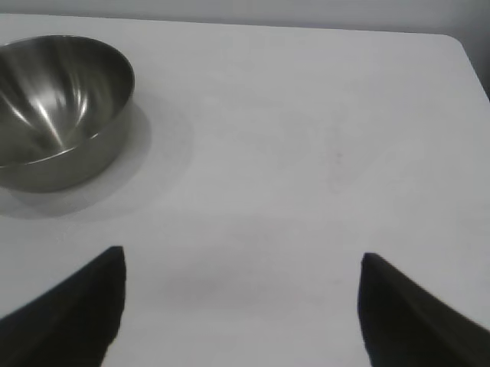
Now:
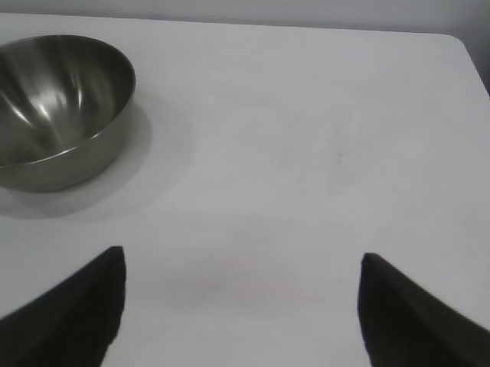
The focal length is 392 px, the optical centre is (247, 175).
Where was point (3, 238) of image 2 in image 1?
[2, 238]
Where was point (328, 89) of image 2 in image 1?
[327, 89]
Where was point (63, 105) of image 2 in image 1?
[63, 105]
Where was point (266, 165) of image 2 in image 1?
[266, 165]
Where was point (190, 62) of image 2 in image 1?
[189, 62]
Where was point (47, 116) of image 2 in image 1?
[47, 117]
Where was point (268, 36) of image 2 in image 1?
[267, 36]
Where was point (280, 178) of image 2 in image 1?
[279, 178]
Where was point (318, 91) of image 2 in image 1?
[317, 91]
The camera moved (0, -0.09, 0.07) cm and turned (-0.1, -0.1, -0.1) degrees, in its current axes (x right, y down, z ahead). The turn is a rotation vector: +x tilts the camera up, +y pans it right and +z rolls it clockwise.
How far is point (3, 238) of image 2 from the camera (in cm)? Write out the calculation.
In image 1: (2, 238)
Lens distortion: small
With the camera's turn undone = (2, 238) rotated by (0.1, 0.1, 0.1) degrees = (3, 237)
Shift in y = 237 - 238 = -1 px, too small to triangulate
Depth ≈ 37.7 cm
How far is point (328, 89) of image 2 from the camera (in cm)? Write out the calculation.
In image 1: (327, 89)
Lens distortion: small
With the camera's turn undone = (327, 89) rotated by (0.1, 0.1, 0.1) degrees = (328, 88)
Shift in y = 88 - 89 = -1 px, too small to triangulate
Depth ≈ 53.2 cm
